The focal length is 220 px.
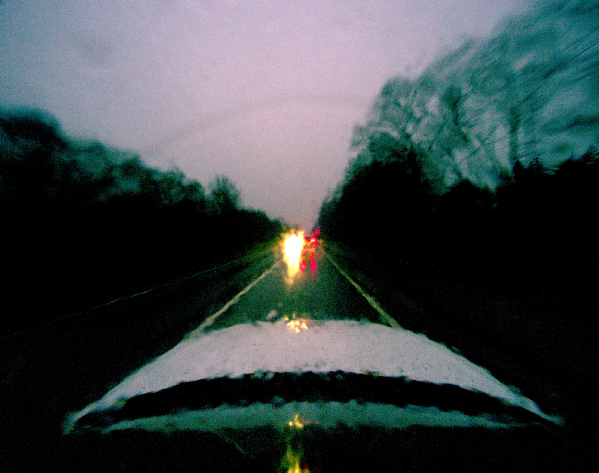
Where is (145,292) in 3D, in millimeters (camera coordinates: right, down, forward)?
(-4997, 1805, 7089)

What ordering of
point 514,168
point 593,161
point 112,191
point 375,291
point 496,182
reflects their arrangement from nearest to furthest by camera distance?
1. point 375,291
2. point 593,161
3. point 496,182
4. point 112,191
5. point 514,168

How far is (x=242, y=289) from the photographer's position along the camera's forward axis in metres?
6.44

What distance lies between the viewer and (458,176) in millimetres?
26396

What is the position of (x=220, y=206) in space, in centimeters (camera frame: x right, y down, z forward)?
(-1293, -436, 3474)

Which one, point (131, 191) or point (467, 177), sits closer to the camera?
point (131, 191)

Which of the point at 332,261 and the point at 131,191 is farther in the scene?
the point at 131,191

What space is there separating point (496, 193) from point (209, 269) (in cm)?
2154

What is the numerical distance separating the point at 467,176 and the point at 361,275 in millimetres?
21044

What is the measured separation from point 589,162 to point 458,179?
15916 millimetres

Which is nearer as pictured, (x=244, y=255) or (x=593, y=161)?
(x=593, y=161)

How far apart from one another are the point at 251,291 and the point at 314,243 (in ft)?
49.7

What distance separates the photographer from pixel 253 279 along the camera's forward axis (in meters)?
7.71

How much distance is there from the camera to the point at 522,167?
69.9ft

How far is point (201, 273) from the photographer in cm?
1042

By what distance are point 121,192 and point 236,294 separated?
20.0 m

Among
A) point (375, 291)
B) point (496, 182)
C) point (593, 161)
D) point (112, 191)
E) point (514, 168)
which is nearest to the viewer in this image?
point (375, 291)

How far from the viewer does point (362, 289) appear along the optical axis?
6.40 meters

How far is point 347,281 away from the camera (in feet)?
25.0

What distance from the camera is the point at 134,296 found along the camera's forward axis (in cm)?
647

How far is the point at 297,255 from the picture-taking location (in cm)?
2156

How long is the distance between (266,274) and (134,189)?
16.4m

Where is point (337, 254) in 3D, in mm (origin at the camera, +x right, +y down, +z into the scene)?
(2785, 1539, 18400)
